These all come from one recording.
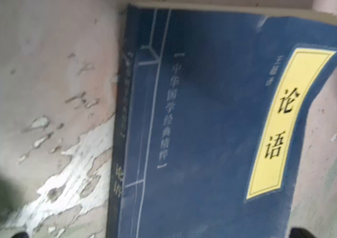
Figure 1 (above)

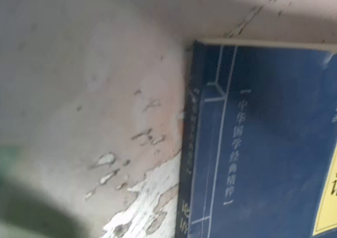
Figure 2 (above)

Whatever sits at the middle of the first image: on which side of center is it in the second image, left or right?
right
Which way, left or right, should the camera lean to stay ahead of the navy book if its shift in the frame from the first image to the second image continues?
right
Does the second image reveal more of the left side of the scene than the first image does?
yes
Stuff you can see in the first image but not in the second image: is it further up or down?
down
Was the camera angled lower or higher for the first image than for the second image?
lower
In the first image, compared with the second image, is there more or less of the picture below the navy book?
more
